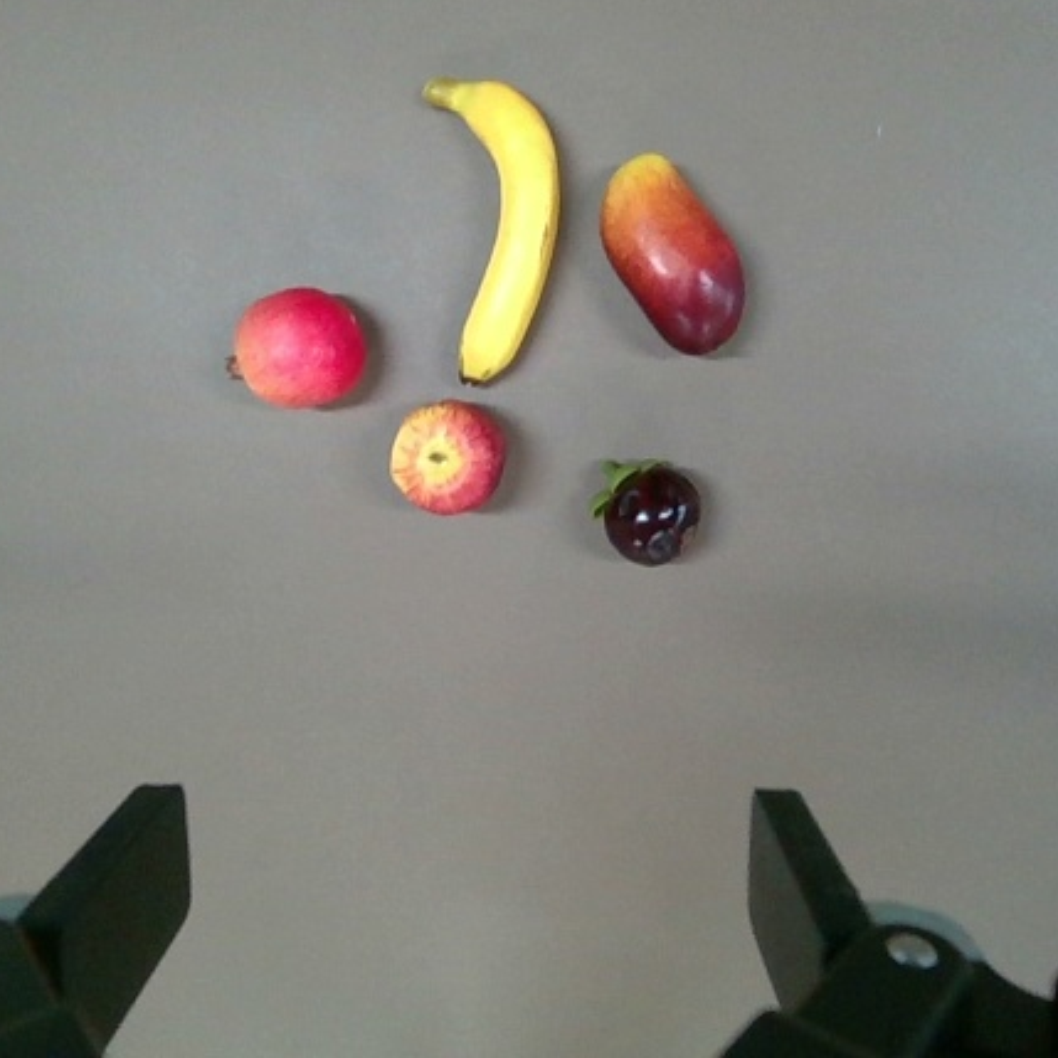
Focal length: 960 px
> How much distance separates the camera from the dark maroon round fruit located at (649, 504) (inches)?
Approx. 22.3 in.
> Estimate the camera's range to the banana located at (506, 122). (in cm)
Approx. 57.0 cm.
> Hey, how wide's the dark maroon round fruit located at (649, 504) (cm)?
Approx. 6.1 cm.
